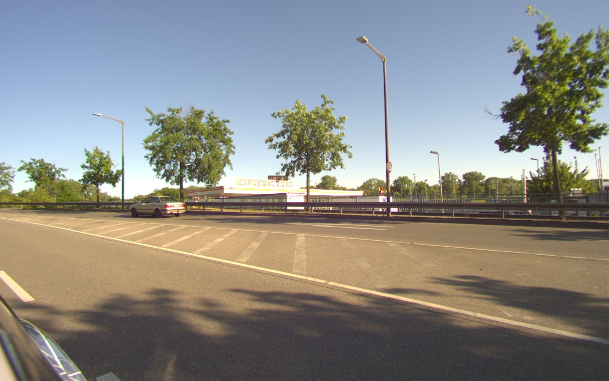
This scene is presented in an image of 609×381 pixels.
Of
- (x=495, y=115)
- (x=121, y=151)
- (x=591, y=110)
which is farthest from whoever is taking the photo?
(x=121, y=151)

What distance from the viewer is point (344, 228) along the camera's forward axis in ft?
42.4

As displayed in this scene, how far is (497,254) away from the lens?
7.24 m

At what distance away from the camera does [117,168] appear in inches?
1373

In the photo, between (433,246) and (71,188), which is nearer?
(433,246)

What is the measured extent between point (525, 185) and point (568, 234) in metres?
26.2

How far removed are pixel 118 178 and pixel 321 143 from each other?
82.7ft

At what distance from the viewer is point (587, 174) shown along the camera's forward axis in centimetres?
2870

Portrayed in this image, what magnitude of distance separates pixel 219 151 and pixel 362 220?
52.2 feet

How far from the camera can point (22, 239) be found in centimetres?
1139

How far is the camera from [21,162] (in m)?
37.8

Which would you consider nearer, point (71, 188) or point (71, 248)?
point (71, 248)

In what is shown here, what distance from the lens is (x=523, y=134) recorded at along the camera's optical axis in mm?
13960

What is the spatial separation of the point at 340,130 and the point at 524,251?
13.9m

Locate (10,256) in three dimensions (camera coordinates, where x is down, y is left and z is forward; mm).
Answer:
(1672, 7408, 8111)

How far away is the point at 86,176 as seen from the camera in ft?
109

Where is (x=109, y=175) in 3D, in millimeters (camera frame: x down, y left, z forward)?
(-1409, 20182, 33604)

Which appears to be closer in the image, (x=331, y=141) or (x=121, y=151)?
(x=331, y=141)

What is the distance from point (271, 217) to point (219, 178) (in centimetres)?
869

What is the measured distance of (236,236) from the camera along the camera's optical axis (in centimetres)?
1113

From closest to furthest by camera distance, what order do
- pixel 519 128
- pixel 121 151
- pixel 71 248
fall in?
pixel 71 248, pixel 519 128, pixel 121 151

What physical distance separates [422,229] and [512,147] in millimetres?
5809

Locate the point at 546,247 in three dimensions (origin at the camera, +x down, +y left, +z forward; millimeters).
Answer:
(1413, -6170, 7927)
